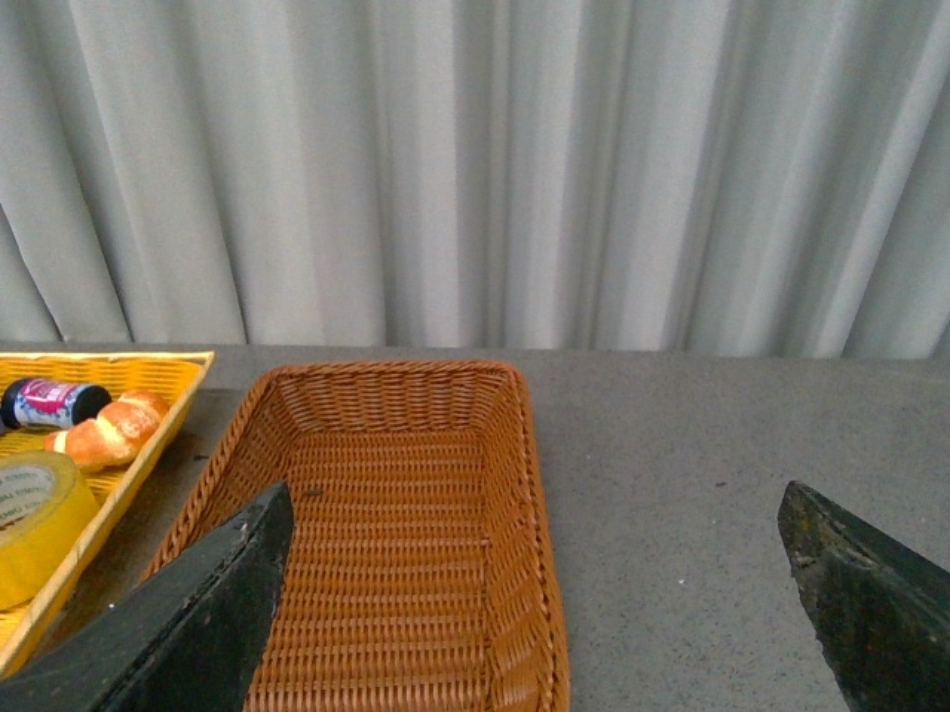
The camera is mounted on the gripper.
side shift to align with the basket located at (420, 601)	4.5 centimetres left.
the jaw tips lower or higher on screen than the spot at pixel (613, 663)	Higher.
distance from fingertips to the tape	42.6 centimetres.
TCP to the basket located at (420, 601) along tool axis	18.3 centimetres.
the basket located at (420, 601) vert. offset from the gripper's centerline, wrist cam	26.2 centimetres down.
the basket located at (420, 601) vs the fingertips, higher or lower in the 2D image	Lower.
